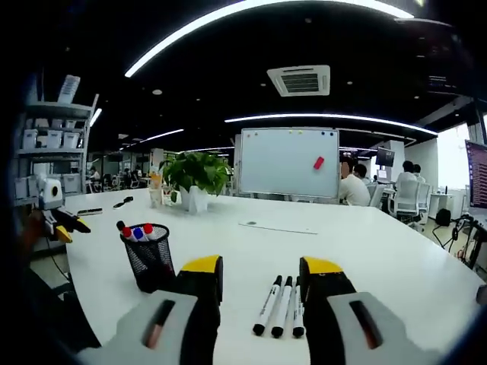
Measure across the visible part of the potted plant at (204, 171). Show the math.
Physical span ≈ 27.1 cm
Edge pixels: (179, 190), (222, 159)
Span in the image = √((222 - 179)² + (190 - 159)²) = 53 px
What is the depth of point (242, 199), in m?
1.19
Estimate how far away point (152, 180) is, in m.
0.82
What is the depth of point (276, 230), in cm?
54.8
